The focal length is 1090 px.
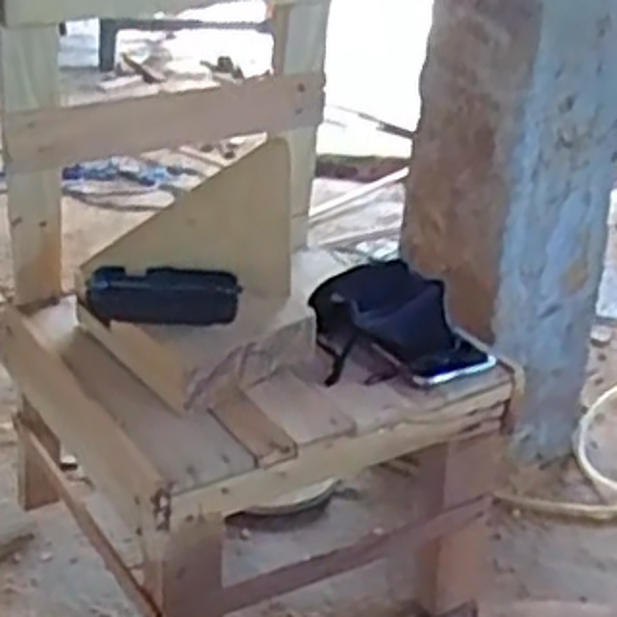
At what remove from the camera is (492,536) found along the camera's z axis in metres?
1.059

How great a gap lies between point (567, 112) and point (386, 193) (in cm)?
112.8

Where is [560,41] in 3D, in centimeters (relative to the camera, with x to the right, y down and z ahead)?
(22.0, -23.5, 98.1)

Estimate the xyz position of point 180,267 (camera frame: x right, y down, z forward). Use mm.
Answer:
(-99, -32, 831)

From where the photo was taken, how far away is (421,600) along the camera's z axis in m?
0.979

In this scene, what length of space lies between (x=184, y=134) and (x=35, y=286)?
183 mm

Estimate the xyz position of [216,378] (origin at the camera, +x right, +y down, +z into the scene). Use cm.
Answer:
(-6.7, 5.1, 78.5)

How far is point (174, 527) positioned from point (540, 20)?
54.7 cm

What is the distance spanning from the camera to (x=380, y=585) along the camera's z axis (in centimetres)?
98.2

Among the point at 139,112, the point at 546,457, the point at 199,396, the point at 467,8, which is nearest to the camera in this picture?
the point at 199,396

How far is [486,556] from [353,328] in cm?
31.3

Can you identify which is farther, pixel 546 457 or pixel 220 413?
pixel 546 457

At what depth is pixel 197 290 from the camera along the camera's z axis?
32.26 inches

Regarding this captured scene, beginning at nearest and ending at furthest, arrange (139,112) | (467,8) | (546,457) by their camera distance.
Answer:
(139,112)
(467,8)
(546,457)

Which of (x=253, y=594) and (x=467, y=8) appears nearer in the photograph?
(x=253, y=594)

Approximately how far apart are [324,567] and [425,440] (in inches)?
4.86

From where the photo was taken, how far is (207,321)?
2.631ft

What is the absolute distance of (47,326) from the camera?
0.884 metres

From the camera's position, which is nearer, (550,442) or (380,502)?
(380,502)

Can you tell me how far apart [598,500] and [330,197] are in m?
1.059

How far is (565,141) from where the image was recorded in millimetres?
1036

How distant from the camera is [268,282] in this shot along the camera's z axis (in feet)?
2.814

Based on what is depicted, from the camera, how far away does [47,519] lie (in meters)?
1.031
